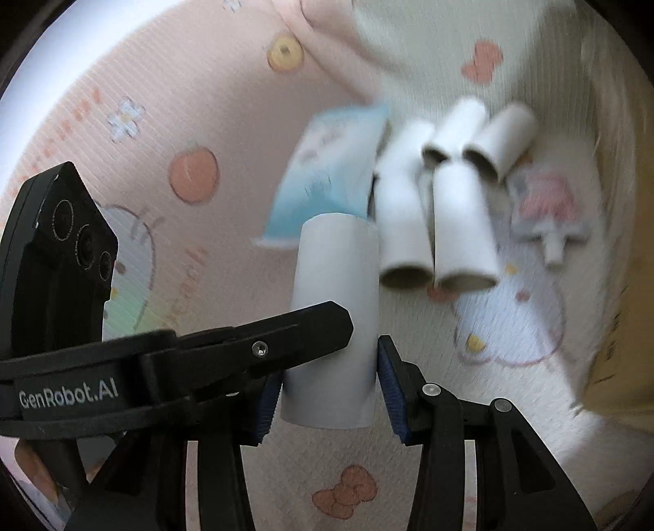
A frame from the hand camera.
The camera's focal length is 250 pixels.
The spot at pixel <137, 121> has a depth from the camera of 0.195 m.
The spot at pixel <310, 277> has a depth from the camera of 0.105 m.
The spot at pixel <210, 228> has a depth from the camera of 0.278 m.
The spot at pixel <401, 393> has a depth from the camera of 0.074 m.
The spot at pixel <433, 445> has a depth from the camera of 0.050 m.
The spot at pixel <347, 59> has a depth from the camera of 0.261 m.
